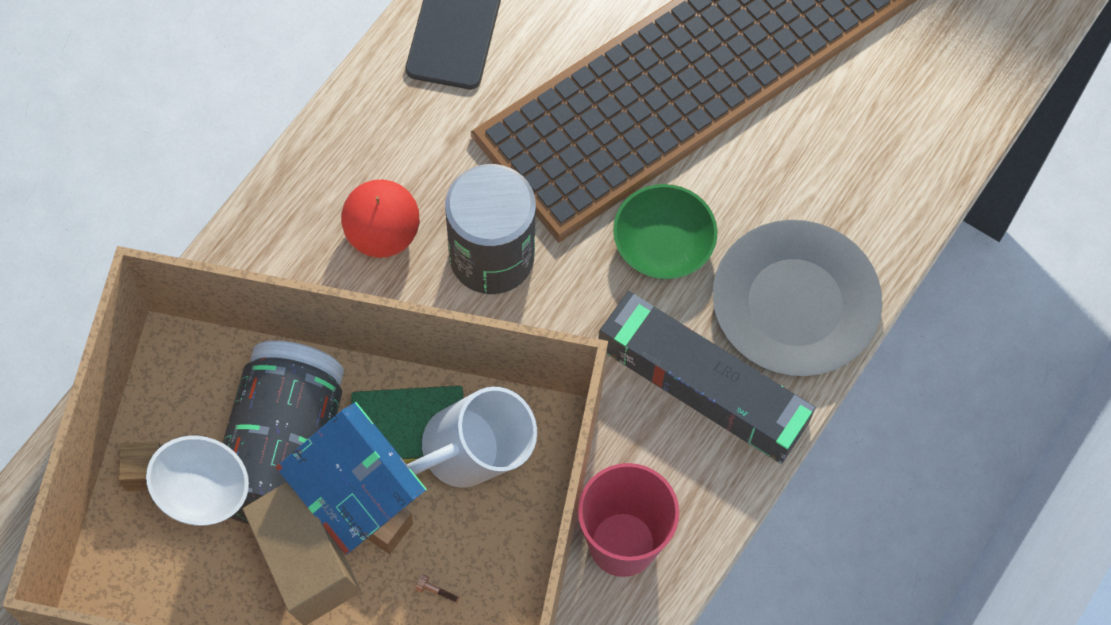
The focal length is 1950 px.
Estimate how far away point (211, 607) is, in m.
1.566
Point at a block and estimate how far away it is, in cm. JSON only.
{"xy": [136, 464], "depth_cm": 157.8}
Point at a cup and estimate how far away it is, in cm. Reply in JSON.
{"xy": [628, 517], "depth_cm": 159.9}
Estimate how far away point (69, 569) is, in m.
1.575
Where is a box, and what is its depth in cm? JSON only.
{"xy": [705, 377], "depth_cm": 160.7}
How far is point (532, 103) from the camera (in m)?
1.730
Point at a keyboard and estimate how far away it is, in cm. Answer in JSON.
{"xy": [663, 96], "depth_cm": 173.5}
